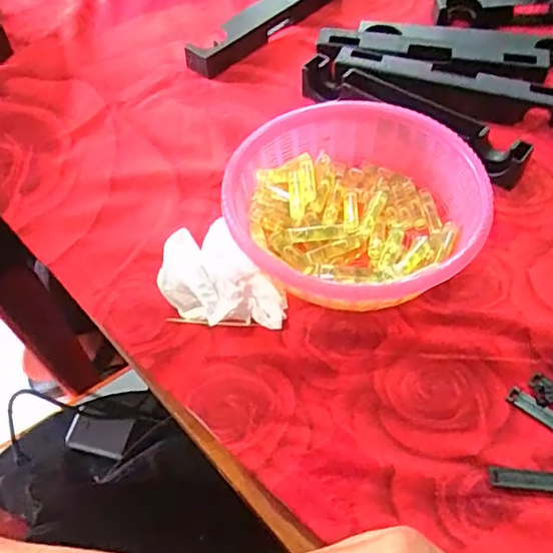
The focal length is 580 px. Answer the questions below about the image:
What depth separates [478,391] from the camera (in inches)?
13.45

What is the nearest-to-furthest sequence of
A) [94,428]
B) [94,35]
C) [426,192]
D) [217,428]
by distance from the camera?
[217,428], [426,192], [94,35], [94,428]

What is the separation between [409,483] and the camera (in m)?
0.310

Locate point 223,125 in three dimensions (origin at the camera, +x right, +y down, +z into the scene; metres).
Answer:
(-0.044, -0.127, 0.490)

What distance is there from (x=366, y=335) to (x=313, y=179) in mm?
126

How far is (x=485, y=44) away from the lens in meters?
0.508

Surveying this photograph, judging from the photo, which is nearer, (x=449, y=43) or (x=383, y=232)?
(x=383, y=232)

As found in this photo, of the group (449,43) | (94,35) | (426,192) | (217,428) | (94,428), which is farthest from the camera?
(94,428)

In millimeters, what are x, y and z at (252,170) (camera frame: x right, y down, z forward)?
(-17, -74, 408)

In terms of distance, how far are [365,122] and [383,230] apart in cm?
8.7

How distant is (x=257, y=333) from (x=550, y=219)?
0.227 meters

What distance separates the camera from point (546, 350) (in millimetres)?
353

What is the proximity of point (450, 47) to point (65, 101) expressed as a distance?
33.6 centimetres

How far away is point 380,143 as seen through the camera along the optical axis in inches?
17.31

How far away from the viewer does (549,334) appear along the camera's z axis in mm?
359

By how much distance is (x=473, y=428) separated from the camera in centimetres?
33.0

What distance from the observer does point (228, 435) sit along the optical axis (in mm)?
329

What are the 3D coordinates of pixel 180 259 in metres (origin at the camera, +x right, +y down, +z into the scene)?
(-0.057, -0.010, 0.348)

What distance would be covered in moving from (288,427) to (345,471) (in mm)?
40

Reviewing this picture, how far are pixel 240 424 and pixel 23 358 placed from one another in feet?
1.895

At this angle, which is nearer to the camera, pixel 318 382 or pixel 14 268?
pixel 318 382

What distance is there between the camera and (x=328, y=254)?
38.3 centimetres

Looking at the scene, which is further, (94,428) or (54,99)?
(94,428)
